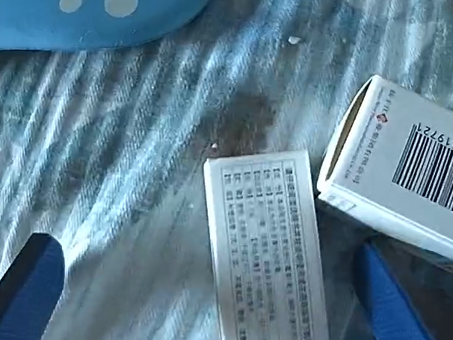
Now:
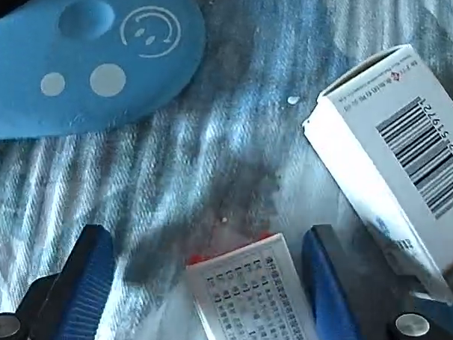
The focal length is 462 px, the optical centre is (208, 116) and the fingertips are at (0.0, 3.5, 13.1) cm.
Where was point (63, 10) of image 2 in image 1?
out of view
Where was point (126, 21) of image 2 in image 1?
out of view
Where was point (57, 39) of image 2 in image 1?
out of view
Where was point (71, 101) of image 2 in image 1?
[84, 18]
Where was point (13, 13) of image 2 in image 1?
out of view
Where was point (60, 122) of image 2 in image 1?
[72, 36]
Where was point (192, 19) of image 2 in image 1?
out of view
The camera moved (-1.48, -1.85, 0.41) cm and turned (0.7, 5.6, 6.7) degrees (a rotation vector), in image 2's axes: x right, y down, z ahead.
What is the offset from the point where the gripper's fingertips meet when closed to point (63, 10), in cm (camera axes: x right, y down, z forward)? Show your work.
Match in image 1: out of view, so can't triangulate
Depth by eye ~ 13.5 cm
Right of the camera ~ -4.5 cm
Down from the camera ~ -3.3 cm
Offset = (right, down, depth) - fingertips = (-4.5, -3.3, 13.5) - (0.0, 3.5, 13.1) = (-4.5, -6.8, 0.4) cm
Between the fingers? no
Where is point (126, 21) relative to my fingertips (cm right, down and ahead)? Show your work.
Match in image 1: out of view, so can't triangulate
Depth by eye ~ 13.6 cm
Right of the camera = (x - centre x) * depth / focal length = (126 - 208) * 13.6 / 462 = -2.4 cm
Down from the camera = (y - centre y) * depth / focal length = (21 - 116) * 13.6 / 462 = -2.8 cm
Offset = (right, down, depth) - fingertips = (-2.4, -2.8, 13.6) - (0.0, 3.5, 13.1) = (-2.4, -6.3, 0.5) cm
Between the fingers? no
